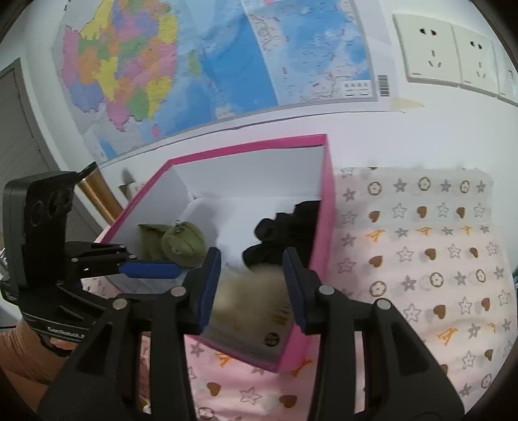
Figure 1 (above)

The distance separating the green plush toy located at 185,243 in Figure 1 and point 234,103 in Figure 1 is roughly 20.9 centimetres.
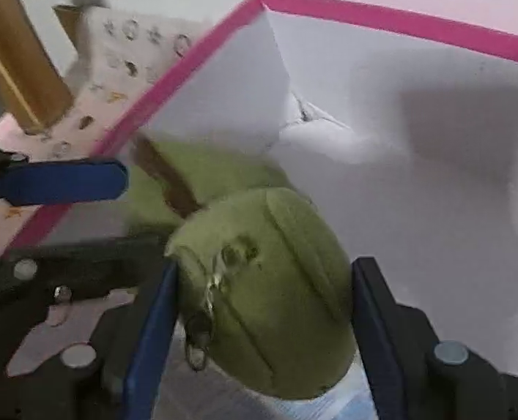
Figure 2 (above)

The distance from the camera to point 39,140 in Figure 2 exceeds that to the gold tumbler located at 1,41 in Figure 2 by 7.0 centimetres.
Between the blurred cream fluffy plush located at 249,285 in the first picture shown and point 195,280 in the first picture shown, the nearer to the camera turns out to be point 195,280 in the first picture shown.
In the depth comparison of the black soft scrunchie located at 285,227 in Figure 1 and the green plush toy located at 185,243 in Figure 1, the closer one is the black soft scrunchie.
